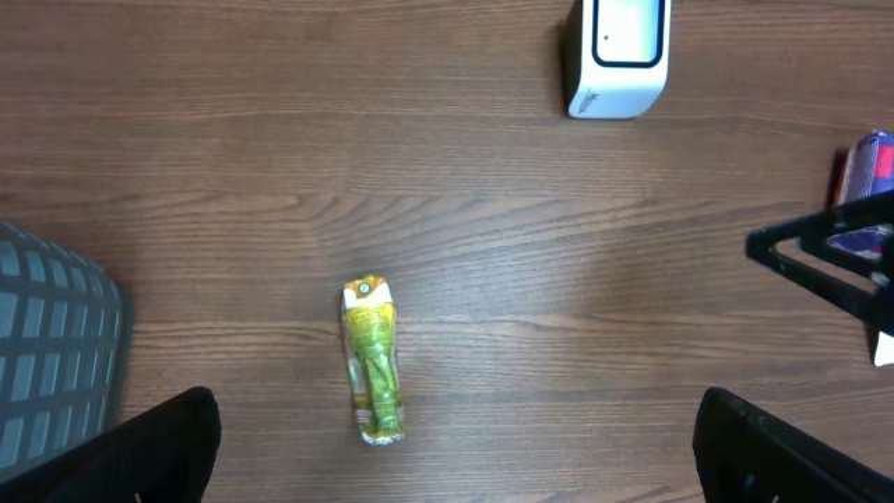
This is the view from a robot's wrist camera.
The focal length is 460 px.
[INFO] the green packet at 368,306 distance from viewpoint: 376 millimeters
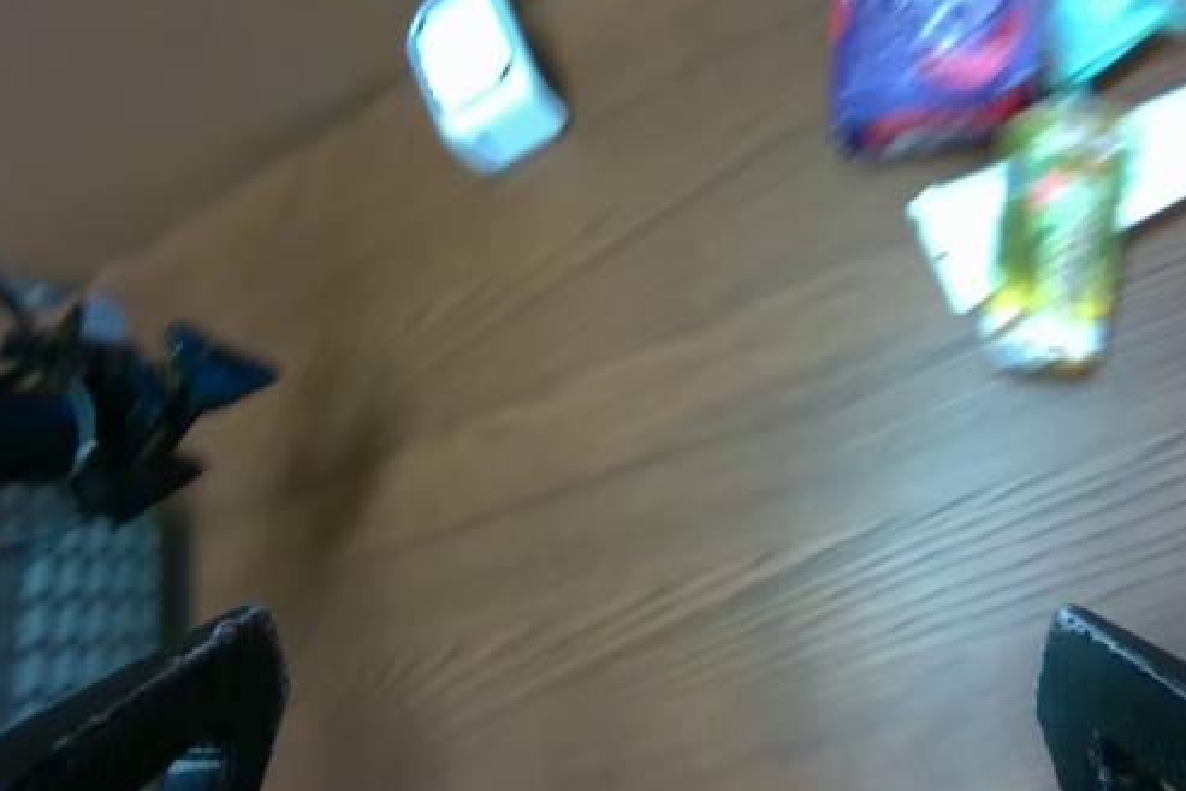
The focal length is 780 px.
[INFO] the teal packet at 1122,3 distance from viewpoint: 450 millimeters
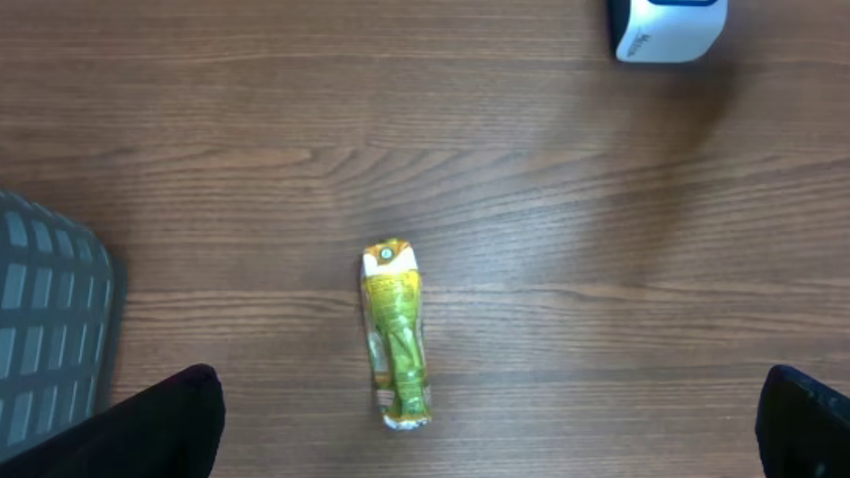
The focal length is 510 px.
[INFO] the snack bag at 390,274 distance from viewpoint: 378 millimeters
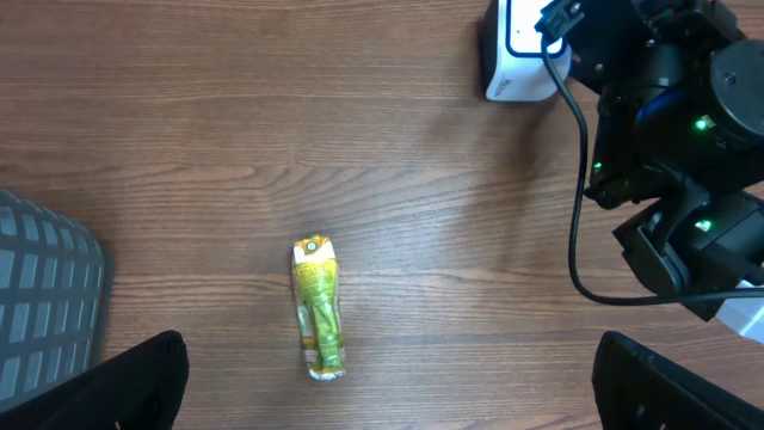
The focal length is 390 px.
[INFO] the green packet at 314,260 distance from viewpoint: 377 millimeters
